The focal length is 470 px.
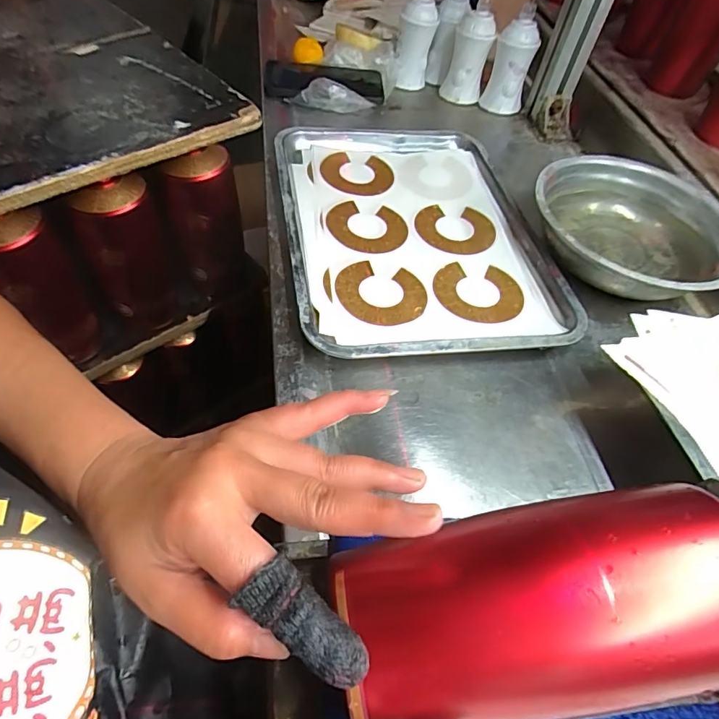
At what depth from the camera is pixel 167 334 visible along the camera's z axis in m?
0.561

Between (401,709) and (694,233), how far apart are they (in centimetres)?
53.7

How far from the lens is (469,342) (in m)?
0.392

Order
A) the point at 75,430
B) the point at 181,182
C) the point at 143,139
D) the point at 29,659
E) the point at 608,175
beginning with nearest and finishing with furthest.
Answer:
1. the point at 29,659
2. the point at 75,430
3. the point at 143,139
4. the point at 181,182
5. the point at 608,175

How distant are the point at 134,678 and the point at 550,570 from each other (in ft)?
0.696

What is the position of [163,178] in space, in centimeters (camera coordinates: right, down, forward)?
(-19.6, -18.0, 46.1)

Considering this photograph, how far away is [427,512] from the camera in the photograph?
0.182m

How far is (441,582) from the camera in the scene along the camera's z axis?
0.641ft

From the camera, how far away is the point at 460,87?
707 millimetres

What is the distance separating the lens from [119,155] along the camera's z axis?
38.7 centimetres

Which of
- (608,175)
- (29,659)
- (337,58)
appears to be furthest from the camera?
(337,58)

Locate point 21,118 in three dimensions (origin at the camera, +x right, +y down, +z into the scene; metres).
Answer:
(-0.307, -0.218, 0.415)

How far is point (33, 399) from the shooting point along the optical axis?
0.781 feet

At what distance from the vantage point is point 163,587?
181 mm

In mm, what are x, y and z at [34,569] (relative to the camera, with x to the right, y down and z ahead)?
(-127, 82, 171)

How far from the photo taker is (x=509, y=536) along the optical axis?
0.205 m

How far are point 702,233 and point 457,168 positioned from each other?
267 mm

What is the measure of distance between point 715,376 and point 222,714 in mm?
401

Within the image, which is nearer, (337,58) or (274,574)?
(274,574)

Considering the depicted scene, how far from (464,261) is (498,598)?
353 millimetres

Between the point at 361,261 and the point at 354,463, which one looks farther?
the point at 361,261

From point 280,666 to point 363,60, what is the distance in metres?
0.755

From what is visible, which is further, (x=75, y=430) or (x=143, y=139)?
(x=143, y=139)
